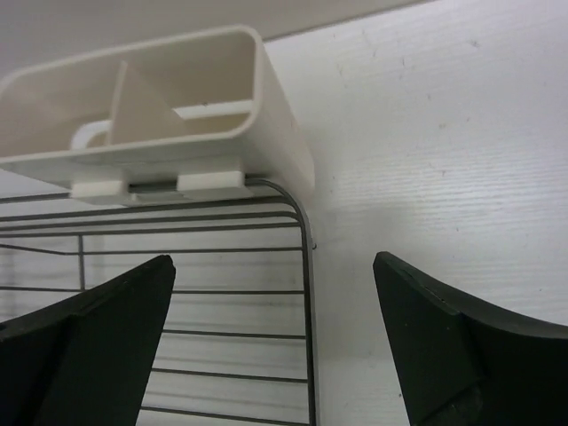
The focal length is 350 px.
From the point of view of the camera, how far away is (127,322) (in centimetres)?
10.4

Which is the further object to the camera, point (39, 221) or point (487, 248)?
point (39, 221)

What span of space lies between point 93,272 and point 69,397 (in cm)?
25.0

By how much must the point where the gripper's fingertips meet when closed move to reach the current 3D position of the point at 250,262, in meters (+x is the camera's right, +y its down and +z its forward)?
(-0.020, 0.016, 0.110)

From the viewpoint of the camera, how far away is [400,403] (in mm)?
228

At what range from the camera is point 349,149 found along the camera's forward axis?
0.805 feet

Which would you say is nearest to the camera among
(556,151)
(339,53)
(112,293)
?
(112,293)

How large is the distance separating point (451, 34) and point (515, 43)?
1.57 inches

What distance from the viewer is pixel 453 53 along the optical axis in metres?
0.23

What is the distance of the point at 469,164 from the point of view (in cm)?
22.3

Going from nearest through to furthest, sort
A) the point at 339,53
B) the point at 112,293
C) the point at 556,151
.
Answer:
1. the point at 112,293
2. the point at 556,151
3. the point at 339,53

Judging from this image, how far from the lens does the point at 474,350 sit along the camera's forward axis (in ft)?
0.23

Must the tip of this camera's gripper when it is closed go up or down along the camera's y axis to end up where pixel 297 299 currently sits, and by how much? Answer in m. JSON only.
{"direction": "down", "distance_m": 0.042}

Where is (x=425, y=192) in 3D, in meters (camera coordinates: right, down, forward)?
(0.095, -0.015, 0.230)

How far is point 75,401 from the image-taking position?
78 mm

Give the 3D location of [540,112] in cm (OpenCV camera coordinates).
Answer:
(16.2, -6.5, 21.4)

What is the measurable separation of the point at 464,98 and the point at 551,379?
0.720 feet

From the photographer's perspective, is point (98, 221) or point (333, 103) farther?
point (98, 221)

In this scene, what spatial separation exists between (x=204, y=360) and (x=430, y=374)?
0.22 meters

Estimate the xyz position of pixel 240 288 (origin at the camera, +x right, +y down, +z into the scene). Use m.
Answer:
(-0.033, 0.056, 0.261)

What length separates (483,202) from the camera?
22.0 centimetres

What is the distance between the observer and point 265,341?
25.5cm

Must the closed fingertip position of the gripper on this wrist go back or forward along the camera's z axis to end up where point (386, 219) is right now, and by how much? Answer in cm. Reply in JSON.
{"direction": "forward", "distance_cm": 8.6}

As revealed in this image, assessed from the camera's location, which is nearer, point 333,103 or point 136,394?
point 136,394

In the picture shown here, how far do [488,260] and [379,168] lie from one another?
0.09m

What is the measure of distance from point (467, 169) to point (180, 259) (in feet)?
0.72

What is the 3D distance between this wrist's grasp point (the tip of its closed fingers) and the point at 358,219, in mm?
109
